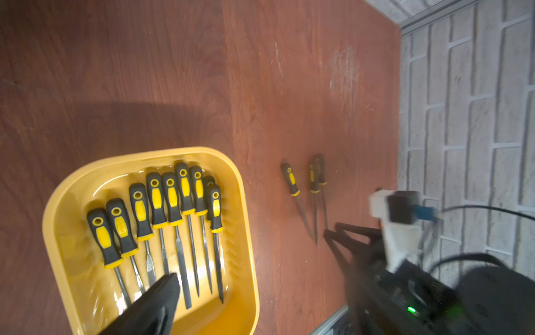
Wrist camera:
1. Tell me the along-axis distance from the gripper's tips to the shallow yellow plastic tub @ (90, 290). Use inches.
roughly 1.9 inches
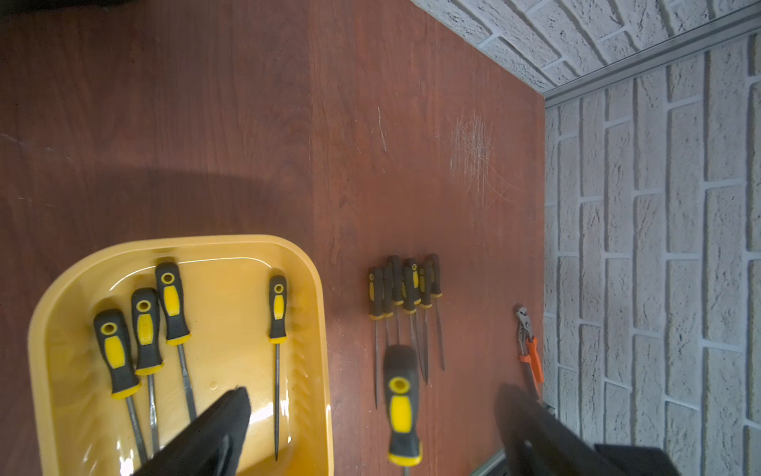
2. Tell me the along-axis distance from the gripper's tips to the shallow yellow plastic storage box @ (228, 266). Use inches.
roughly 5.9 inches
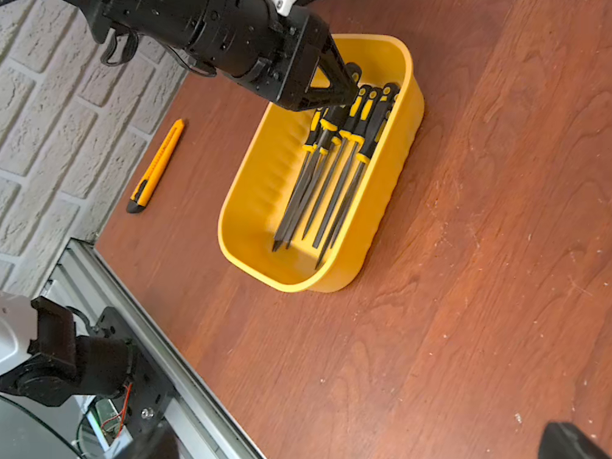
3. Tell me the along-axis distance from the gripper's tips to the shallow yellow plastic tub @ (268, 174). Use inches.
roughly 14.8 inches
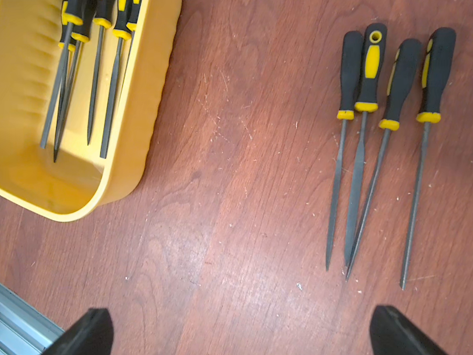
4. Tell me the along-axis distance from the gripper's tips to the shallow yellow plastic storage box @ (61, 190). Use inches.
roughly 7.1 inches
